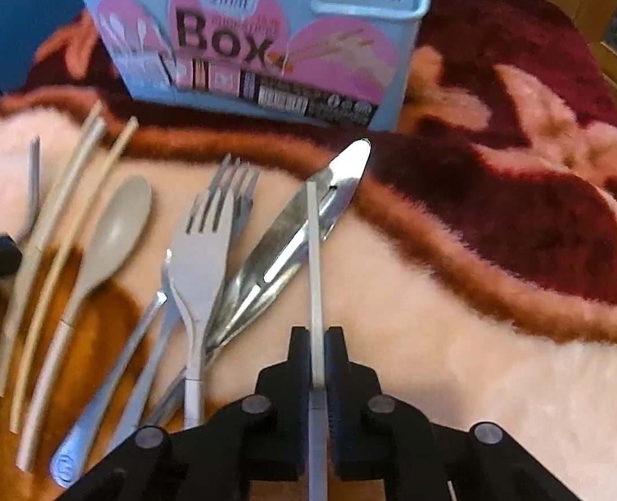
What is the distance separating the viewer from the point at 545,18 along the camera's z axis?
240 mm

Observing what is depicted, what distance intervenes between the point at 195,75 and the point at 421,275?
6.15 inches

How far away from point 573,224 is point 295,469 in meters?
0.17

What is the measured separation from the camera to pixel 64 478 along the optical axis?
10.6cm

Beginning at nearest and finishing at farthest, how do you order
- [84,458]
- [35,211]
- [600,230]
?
[84,458] → [600,230] → [35,211]

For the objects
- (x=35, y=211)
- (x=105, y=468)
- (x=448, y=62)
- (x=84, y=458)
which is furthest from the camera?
(x=448, y=62)

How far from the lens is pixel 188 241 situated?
13.3 cm

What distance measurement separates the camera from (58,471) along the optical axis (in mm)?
107

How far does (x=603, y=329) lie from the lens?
4.82 inches

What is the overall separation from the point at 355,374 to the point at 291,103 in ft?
0.46

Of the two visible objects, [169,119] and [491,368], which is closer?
[491,368]

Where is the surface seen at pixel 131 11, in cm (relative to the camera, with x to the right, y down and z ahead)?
(-9.3, -12.5, 13.2)

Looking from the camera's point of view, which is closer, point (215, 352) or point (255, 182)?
point (215, 352)

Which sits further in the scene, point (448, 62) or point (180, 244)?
point (448, 62)

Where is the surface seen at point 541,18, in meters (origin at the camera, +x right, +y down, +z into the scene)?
(0.243, -0.243, 0.240)

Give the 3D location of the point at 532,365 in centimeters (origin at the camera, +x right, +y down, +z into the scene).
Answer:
(9.6, 5.0, 12.1)

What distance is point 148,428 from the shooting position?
6.7cm

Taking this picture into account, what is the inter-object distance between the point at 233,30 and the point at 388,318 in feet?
0.48

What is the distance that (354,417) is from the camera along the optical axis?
7.7 centimetres

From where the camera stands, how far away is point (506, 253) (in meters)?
0.14

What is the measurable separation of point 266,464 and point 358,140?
15.1 centimetres

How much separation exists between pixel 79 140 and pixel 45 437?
178 millimetres

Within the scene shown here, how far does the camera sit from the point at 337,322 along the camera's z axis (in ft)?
0.44
